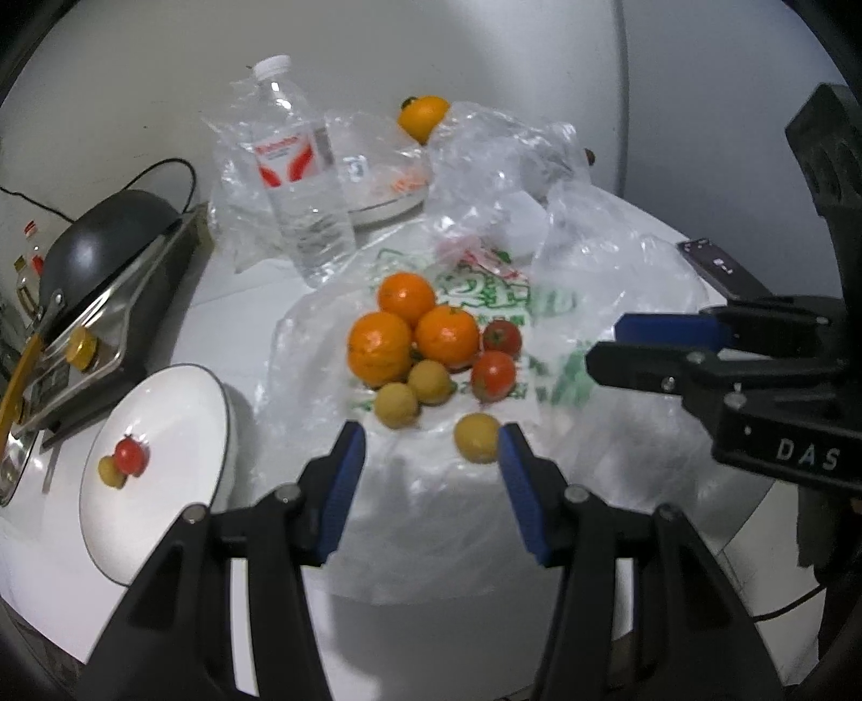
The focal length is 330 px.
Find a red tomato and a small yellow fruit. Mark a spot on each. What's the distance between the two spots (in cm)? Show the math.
Red tomato: at (492, 376), depth ≈ 17.9 cm
Small yellow fruit: at (396, 405), depth ≈ 17.5 cm
Gap in the image plane ≈ 5.4 cm
Depth gap = 17.9 - 17.5 = 0.4 cm
Distance = √(gap in the image plane² + depth gap²) = √(5.4² + 0.4²) = 5.4 cm
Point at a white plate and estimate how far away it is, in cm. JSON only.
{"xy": [181, 412], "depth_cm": 20.2}
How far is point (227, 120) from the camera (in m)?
0.243
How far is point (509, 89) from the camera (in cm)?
51.4
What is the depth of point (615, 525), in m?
0.061
